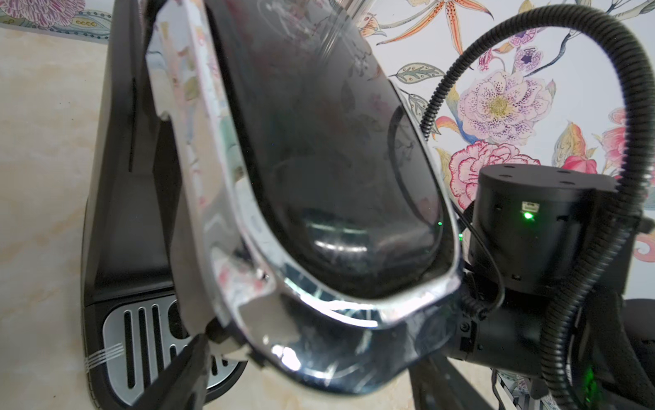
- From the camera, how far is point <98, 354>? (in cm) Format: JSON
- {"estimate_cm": 18.3}
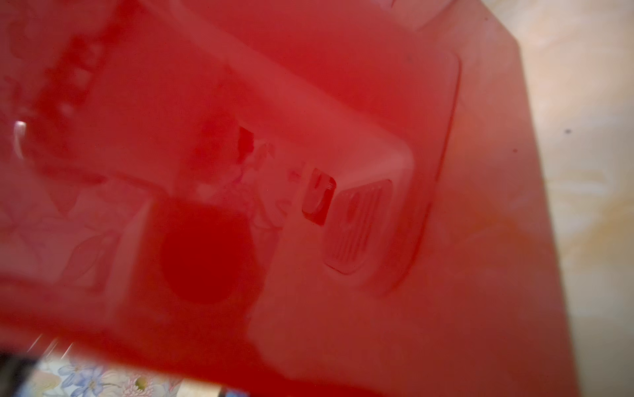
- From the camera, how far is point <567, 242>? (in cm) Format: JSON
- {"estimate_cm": 8.0}
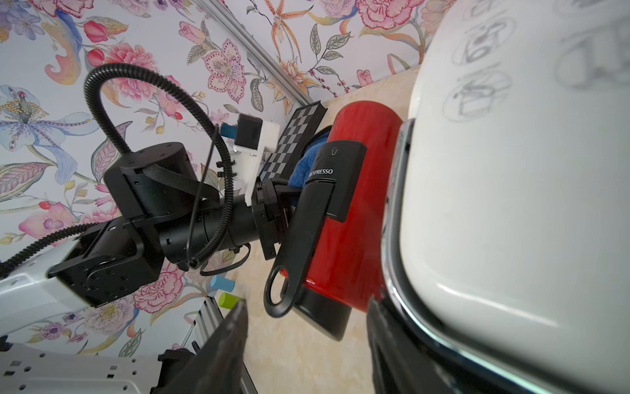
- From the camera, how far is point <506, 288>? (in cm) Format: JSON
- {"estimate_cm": 6.0}
